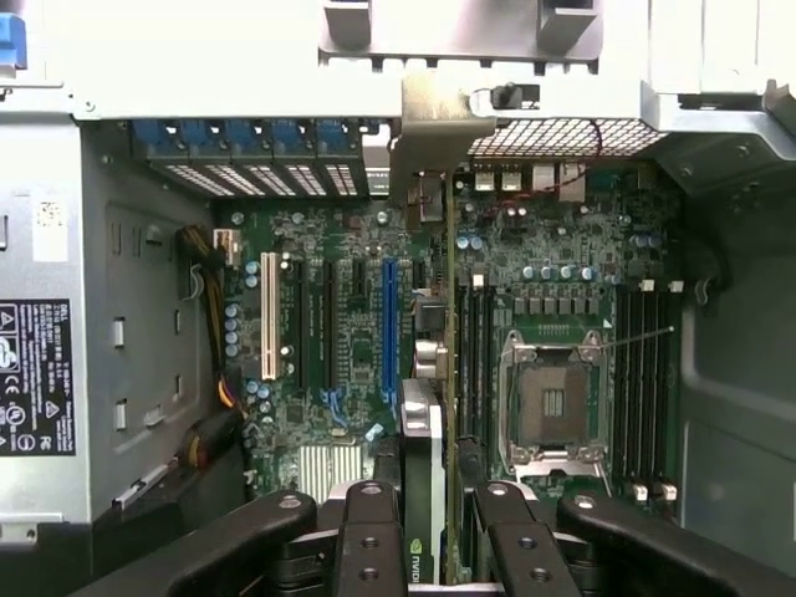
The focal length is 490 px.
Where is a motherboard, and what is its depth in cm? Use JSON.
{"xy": [567, 291], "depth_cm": 34.3}
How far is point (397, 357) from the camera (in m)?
0.341
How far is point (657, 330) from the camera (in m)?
0.344
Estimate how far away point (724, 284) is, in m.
0.305
